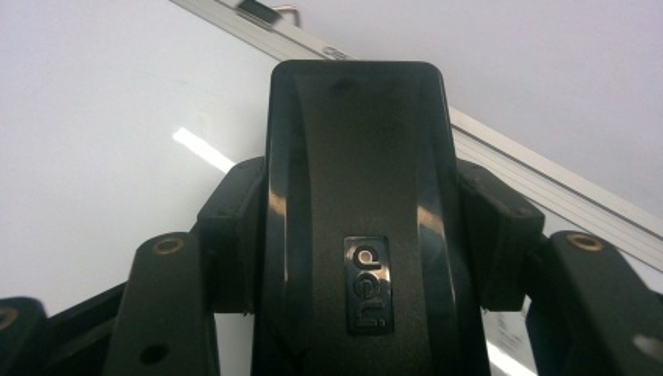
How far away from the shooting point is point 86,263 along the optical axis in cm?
10.4

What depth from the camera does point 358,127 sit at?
87 mm

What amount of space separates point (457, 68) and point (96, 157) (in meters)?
0.147

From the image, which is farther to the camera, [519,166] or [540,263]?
[519,166]

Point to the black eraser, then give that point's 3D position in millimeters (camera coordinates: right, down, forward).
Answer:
[355,212], at (6, 6, 78)

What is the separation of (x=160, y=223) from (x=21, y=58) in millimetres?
92

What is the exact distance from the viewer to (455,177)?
8.4 cm

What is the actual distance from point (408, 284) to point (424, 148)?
34mm

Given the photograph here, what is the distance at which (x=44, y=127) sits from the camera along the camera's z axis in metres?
0.121

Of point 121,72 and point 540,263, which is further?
point 121,72

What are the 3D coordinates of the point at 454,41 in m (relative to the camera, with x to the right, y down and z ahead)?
(0.056, -0.067, 0.155)

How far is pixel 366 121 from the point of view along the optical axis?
8.8 cm

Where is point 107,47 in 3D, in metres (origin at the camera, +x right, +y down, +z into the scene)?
(-0.090, -0.056, 0.135)

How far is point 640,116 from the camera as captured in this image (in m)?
0.143

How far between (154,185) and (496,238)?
0.105 metres

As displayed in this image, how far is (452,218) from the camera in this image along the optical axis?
0.079 metres

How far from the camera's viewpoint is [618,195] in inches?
5.05
